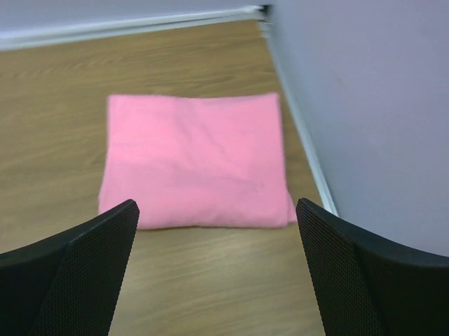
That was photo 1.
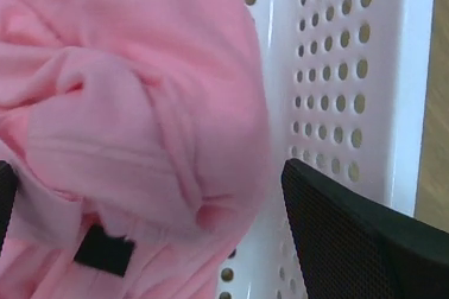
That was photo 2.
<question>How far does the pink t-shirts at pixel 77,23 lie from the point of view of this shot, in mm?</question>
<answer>~187 mm</answer>
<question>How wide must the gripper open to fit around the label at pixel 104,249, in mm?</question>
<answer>~20 mm</answer>
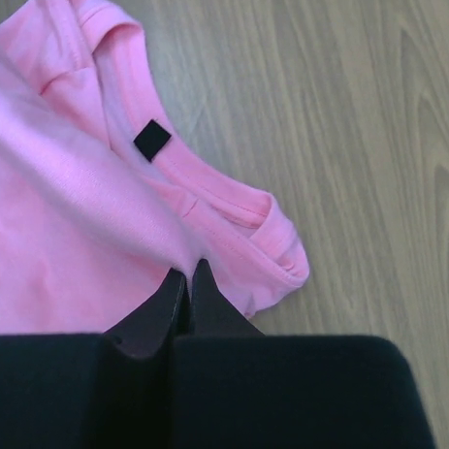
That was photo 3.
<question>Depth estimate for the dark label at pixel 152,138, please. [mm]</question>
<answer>~226 mm</answer>
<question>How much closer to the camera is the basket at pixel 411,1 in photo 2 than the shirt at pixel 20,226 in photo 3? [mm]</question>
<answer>73 mm</answer>
